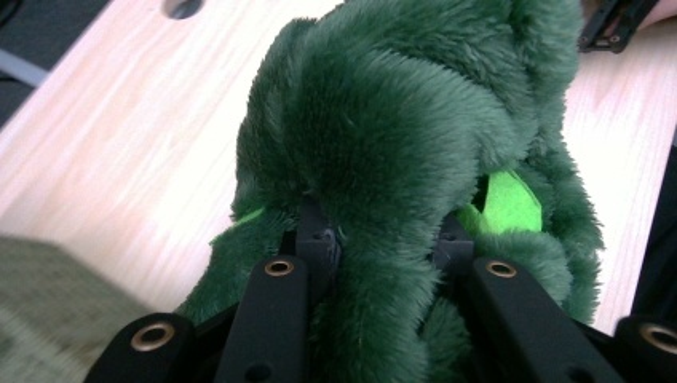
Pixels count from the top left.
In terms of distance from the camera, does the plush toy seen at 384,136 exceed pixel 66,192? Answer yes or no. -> no
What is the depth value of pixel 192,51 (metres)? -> 0.376m
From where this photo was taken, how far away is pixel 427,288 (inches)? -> 2.9in
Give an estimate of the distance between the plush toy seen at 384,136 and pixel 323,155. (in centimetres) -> 1.7cm
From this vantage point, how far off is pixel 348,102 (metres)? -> 0.079m
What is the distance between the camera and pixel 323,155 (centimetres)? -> 8.6cm
